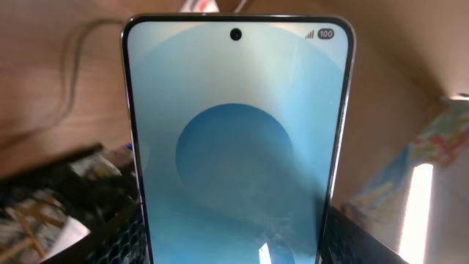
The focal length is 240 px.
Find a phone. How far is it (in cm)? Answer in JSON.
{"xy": [238, 78], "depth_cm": 7.6}
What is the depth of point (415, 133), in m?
0.906
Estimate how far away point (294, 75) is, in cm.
7.5
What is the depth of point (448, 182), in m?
2.106
